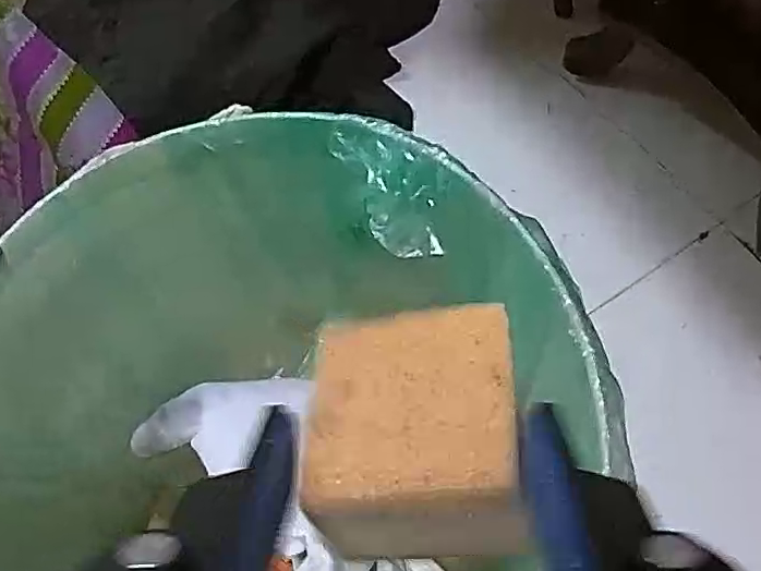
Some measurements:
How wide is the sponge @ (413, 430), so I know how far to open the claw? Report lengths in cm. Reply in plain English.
The sponge @ (413, 430) is approximately 3.6 cm in width.
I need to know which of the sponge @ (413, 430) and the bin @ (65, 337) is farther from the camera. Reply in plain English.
Of the sponge @ (413, 430) and the bin @ (65, 337), the one sitting further away is the bin.
